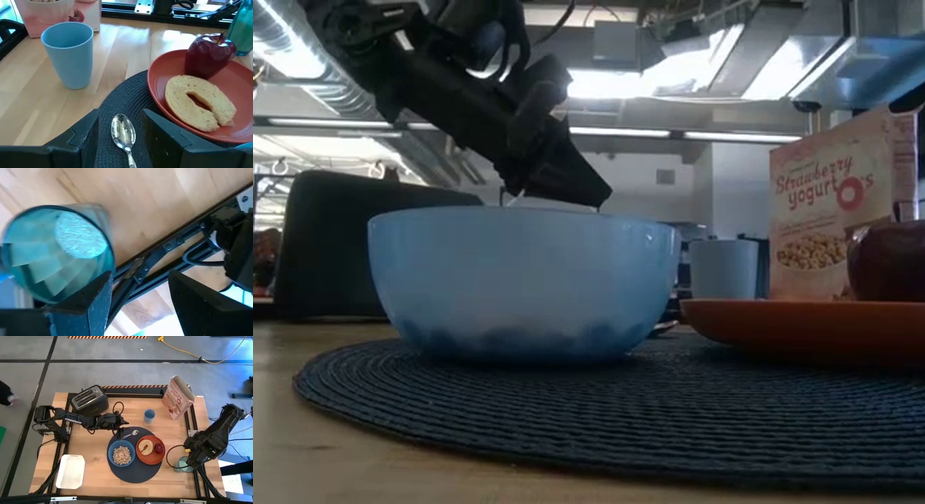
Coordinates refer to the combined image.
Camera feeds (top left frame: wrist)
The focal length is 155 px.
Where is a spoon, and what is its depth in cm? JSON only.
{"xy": [123, 135], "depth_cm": 21.3}
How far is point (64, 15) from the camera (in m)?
0.388
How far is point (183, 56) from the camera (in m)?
0.315
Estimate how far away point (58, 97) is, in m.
0.280
